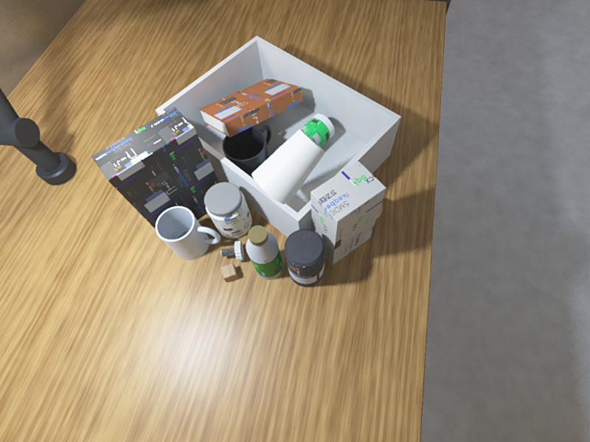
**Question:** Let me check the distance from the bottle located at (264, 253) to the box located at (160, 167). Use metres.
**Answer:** 0.218 m

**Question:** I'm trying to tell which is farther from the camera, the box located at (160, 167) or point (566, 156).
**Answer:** Point (566, 156)

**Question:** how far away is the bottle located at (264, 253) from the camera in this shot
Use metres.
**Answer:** 0.556 m

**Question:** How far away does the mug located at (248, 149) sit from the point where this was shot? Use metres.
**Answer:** 0.790 m

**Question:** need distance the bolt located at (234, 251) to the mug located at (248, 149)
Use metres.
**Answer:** 0.257 m

